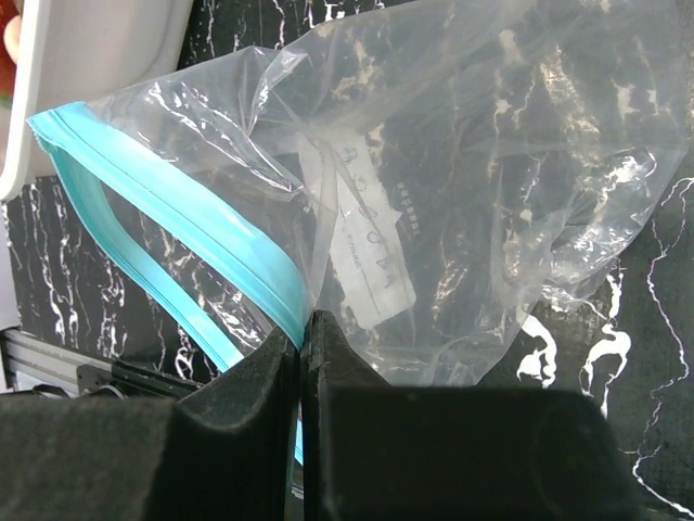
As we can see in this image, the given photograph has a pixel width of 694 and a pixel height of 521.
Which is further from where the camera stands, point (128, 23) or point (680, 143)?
point (128, 23)

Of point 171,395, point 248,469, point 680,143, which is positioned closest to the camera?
point 248,469

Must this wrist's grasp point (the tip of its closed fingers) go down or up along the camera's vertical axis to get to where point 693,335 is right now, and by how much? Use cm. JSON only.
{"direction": "down", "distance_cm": 2.2}

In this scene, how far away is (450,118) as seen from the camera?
0.310 m

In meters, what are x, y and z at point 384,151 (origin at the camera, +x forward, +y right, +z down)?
(0.315, 0.025, -0.072)

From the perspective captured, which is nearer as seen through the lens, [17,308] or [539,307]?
[539,307]

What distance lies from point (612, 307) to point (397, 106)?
0.182 metres

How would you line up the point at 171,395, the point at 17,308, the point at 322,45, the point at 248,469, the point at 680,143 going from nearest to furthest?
1. the point at 248,469
2. the point at 680,143
3. the point at 322,45
4. the point at 171,395
5. the point at 17,308

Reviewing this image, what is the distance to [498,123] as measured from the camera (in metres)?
0.297

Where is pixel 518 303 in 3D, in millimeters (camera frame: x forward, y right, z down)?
(303, 109, 27)

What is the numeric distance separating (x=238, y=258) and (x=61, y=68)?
11.68 inches

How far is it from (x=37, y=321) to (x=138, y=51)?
1.543 ft

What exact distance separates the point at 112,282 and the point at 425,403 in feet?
1.895

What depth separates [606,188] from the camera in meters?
0.271

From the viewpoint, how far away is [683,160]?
0.820 feet

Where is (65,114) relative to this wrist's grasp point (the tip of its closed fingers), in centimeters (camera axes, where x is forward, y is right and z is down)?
(-1.7, -6.8, -6.1)

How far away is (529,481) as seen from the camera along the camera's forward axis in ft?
0.102

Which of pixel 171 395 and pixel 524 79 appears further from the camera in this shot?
pixel 171 395

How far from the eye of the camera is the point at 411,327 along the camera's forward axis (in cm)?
31.9

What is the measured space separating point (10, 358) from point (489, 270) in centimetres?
76.9

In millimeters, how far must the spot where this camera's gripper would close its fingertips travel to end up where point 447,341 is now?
193

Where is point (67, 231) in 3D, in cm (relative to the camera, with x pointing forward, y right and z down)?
(57.5, -35.1, -3.6)

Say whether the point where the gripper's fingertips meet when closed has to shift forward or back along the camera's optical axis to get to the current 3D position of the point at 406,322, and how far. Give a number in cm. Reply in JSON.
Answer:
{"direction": "forward", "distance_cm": 16.9}

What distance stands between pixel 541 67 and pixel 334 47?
0.141 metres

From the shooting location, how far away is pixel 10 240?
0.662 metres

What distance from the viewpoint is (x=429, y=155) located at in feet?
1.031

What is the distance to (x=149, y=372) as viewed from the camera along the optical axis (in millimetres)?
528
